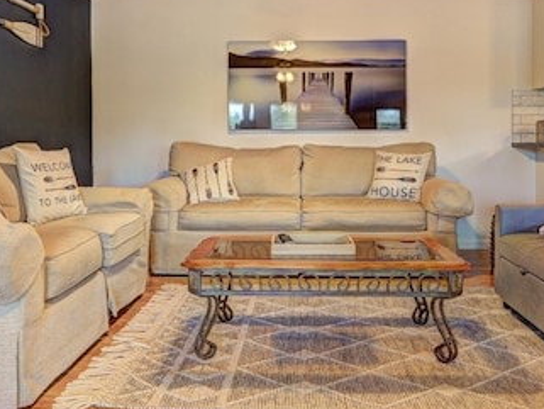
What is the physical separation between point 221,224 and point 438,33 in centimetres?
254

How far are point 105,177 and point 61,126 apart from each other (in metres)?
0.79

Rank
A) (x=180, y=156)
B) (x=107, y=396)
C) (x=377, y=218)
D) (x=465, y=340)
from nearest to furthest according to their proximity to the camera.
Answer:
(x=107, y=396), (x=465, y=340), (x=377, y=218), (x=180, y=156)

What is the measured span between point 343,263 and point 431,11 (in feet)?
10.7

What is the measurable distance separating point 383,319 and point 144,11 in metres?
3.38

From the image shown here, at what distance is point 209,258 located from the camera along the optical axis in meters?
2.34

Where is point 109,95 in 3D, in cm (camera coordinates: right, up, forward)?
(-145, 97, 486)

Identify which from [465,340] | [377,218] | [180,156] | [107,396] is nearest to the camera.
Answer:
[107,396]

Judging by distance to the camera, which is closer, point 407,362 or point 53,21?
point 407,362

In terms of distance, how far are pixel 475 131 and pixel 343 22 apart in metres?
1.49

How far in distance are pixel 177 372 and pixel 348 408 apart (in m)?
0.72

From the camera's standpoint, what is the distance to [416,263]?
2.20m

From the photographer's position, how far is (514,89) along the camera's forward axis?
4665 mm

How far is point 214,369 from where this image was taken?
7.72 feet

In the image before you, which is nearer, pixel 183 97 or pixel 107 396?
pixel 107 396

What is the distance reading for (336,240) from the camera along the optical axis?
8.13 ft

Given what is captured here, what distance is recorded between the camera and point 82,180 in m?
4.76

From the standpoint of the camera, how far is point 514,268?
2889 mm

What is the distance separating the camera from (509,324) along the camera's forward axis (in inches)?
112

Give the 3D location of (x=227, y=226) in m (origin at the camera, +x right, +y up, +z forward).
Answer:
(-0.30, -0.14, 3.83)

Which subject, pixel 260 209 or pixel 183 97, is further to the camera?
pixel 183 97

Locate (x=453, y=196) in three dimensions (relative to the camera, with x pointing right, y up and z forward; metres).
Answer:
(1.22, 0.06, 3.71)

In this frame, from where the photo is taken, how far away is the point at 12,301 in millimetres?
1890
